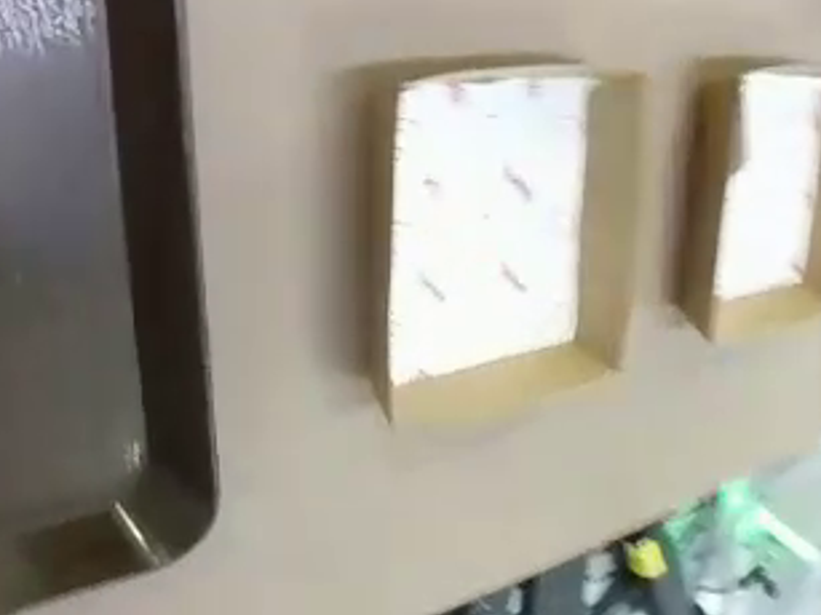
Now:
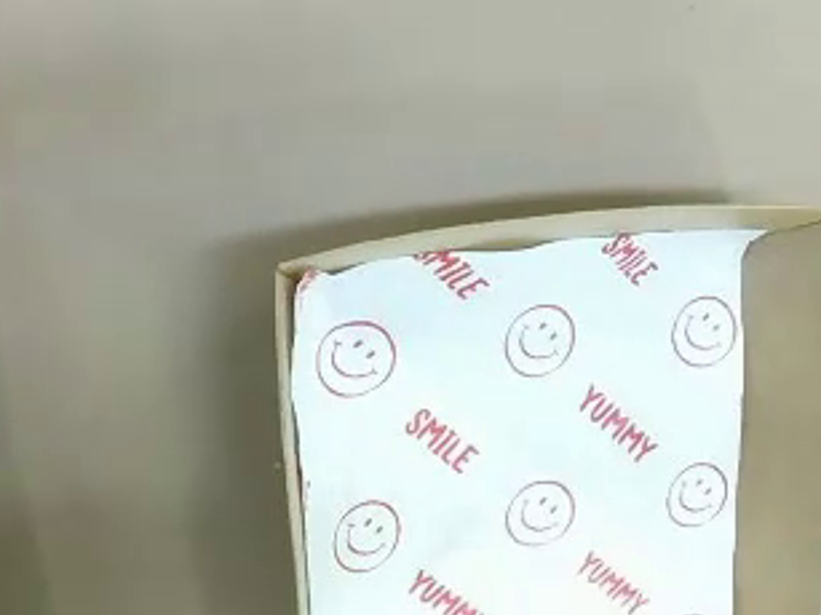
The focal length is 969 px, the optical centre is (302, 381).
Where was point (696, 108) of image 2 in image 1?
[569, 12]
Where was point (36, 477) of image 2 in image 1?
[224, 209]
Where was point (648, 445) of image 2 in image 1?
[532, 197]
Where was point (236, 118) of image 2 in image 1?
[350, 3]
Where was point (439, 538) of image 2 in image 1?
[431, 248]
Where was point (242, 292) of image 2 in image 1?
[345, 101]
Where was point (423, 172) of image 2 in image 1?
[437, 39]
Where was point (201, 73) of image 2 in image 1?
out of view
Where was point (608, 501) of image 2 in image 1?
[514, 229]
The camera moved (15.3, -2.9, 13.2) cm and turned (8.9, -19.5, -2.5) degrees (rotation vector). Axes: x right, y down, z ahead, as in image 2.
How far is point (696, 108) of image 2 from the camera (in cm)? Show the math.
In image 1: (569, 12)
Lens distortion: too large to triangulate
Depth ≈ 21.4 cm
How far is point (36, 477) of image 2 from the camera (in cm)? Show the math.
In image 1: (224, 209)
Lens distortion: too large to triangulate
Depth ≈ 21.3 cm
